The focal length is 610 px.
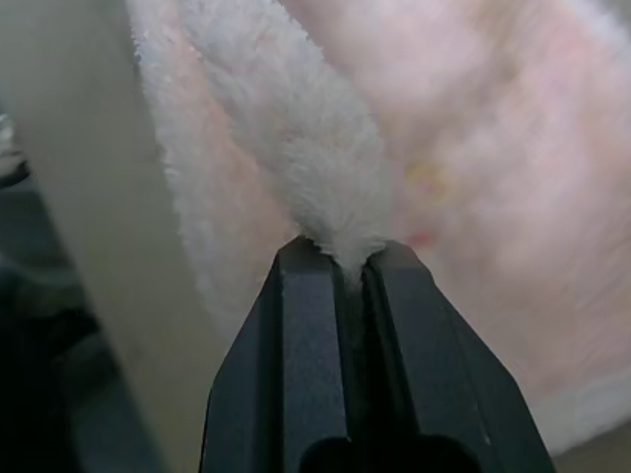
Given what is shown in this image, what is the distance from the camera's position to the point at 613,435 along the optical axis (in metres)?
0.141

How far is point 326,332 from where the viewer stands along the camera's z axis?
7.0 cm

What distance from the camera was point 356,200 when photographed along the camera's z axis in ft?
0.286

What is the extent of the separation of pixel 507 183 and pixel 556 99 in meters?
0.033

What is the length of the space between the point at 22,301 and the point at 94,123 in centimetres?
22.7

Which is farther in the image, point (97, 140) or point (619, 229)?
point (97, 140)

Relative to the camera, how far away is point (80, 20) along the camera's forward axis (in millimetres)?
247

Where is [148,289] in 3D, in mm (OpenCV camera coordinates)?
(-51, 16, 183)

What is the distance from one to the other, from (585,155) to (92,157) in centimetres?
16.0

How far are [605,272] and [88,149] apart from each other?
170 millimetres

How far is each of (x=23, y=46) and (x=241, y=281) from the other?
0.206 metres

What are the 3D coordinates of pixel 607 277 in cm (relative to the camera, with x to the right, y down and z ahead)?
(7.1, 1.0, 15.3)

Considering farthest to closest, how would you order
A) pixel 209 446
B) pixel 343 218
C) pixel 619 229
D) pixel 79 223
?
pixel 79 223 > pixel 619 229 > pixel 343 218 > pixel 209 446

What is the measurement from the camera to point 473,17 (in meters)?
0.199

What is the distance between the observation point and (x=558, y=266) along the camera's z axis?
0.513ft

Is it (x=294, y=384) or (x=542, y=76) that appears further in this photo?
(x=542, y=76)

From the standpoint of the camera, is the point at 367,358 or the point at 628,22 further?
the point at 628,22

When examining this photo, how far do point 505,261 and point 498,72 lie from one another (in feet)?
0.210

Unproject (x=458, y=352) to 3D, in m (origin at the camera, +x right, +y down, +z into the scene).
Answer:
(0.016, 0.013, 0.070)

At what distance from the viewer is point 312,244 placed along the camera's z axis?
0.085 meters

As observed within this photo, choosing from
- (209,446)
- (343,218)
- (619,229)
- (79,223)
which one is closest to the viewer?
(209,446)

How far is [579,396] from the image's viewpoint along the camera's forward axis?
144mm

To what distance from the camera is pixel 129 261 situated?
18.9cm
